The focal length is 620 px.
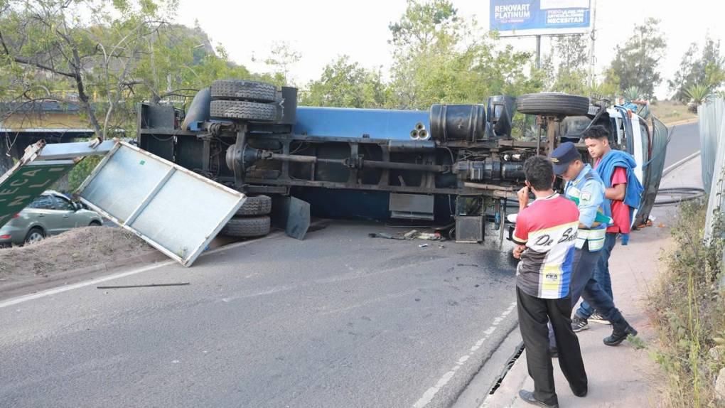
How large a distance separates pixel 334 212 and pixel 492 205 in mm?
3147

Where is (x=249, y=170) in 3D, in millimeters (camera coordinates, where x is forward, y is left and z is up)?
(10727, 1948, 568)

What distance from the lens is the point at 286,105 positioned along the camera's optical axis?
35.0 ft

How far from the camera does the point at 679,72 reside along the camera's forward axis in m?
74.3

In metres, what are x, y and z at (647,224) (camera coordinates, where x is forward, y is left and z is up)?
(11.91, -5.43, -0.39)

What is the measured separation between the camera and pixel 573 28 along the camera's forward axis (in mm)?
42562

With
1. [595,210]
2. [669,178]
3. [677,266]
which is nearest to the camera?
[595,210]

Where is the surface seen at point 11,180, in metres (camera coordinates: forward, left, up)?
(7.91, 4.45, 0.30)

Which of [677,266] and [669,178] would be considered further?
[669,178]

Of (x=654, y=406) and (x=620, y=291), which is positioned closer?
(x=654, y=406)

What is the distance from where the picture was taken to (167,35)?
18578mm

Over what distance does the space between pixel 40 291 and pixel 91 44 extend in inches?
430

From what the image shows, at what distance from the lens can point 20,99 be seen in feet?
49.1

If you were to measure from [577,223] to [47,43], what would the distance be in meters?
13.9

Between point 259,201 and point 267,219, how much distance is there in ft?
1.08

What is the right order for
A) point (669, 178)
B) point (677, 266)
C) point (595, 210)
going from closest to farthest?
point (595, 210), point (677, 266), point (669, 178)

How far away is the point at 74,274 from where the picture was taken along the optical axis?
294 inches

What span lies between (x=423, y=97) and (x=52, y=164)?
18.5 m

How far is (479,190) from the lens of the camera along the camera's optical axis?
10.2 meters

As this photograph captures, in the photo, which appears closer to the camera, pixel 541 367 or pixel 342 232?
pixel 541 367

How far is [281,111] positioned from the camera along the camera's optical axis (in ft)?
34.5

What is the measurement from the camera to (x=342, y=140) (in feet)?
35.0

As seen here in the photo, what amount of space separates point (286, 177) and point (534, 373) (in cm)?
721
